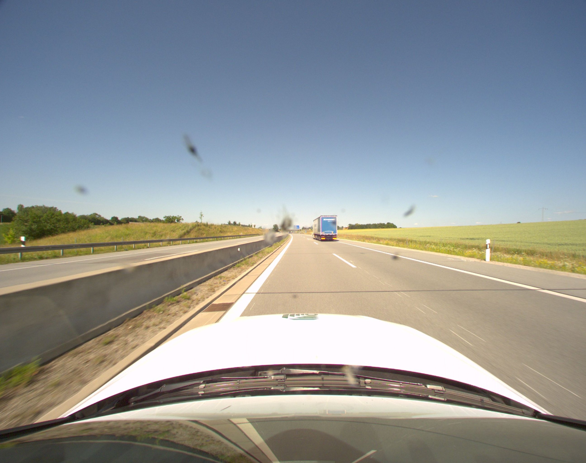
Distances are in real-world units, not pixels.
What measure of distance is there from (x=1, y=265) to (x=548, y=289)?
20738 millimetres

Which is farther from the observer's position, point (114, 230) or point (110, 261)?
point (114, 230)

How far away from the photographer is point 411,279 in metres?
6.83

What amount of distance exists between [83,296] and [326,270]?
6852 millimetres

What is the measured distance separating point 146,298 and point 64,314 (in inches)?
53.8

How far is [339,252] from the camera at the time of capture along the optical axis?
15662mm

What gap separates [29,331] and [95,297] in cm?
83

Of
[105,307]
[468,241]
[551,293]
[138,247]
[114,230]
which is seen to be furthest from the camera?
[114,230]

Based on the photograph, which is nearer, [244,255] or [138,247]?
[244,255]

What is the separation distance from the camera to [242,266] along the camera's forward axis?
30.8ft

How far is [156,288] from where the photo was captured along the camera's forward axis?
15.3ft

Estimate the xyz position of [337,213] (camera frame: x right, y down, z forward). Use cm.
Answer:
(598, -243, 3266)

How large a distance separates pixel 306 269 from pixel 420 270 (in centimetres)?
434

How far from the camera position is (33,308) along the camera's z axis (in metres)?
2.57

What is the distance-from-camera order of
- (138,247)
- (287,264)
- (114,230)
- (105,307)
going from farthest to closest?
(114,230) → (138,247) → (287,264) → (105,307)

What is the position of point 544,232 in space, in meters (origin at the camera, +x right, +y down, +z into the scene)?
(49.40, 0.53, 43.75)

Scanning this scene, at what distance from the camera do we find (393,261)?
1072 centimetres

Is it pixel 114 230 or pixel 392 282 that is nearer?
pixel 392 282

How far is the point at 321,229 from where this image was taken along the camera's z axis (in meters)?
32.5

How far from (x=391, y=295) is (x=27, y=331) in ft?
19.4

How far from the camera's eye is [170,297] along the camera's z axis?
477 cm

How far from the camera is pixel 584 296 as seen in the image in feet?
16.0

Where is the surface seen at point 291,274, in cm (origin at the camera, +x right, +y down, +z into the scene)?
(-22, 156, 792)
